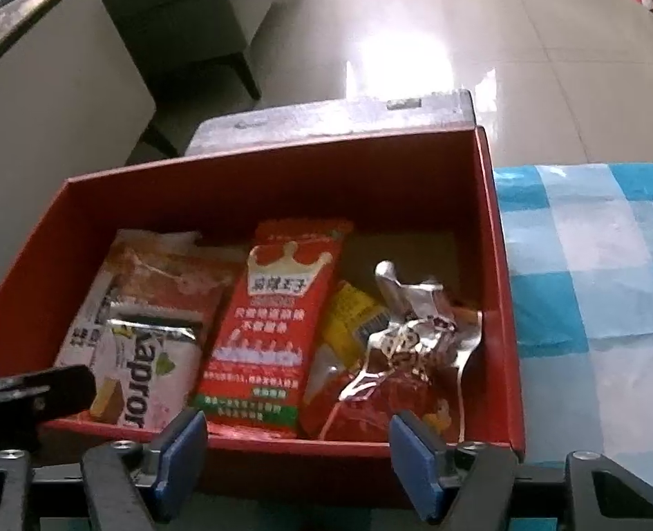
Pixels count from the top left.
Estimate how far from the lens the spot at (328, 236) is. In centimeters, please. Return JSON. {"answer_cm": 28.5}
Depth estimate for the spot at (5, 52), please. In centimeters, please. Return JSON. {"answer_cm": 50.2}
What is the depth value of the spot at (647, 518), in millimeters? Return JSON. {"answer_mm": 64}
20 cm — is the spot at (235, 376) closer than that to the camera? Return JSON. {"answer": false}
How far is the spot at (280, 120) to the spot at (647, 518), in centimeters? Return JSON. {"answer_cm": 46.7}
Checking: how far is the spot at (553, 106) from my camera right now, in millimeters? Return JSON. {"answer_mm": 800}
